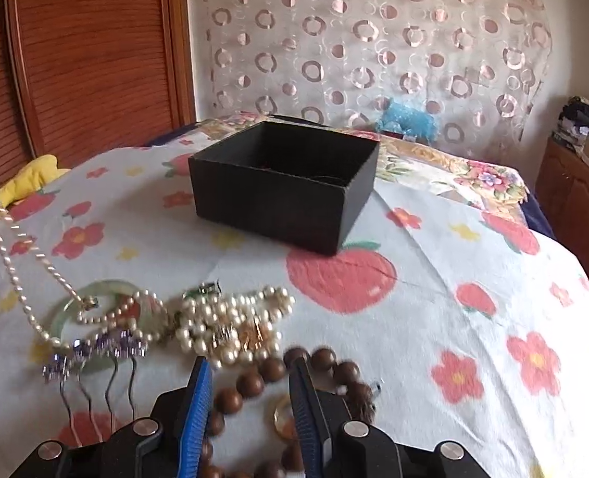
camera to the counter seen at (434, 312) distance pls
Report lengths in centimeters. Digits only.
19.5

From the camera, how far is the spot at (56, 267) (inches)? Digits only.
8.3

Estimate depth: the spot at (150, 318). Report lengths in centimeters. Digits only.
17.2

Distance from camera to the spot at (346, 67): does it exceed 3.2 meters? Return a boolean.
False

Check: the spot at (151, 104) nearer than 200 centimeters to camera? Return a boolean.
True

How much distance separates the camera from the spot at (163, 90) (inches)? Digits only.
46.7

